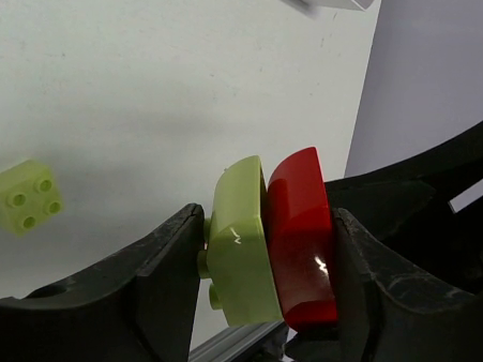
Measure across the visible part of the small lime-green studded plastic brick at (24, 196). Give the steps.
Real span ≈ 3.5 cm
Edge pixels: (11, 170), (38, 224)
Span in the image = sqrt((38 - 11)^2 + (224 - 170)^2) = 60 px
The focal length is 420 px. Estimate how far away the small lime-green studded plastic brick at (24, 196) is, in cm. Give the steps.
Depth = focal length * real span / span in the image = 420 * 3.5 / 60 = 24.5 cm
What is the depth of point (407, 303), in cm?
6.5
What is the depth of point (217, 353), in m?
0.509
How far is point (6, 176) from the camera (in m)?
0.238
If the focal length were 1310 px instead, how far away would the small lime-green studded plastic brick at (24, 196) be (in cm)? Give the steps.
Depth = focal length * real span / span in the image = 1310 * 3.5 / 60 = 76.4 cm
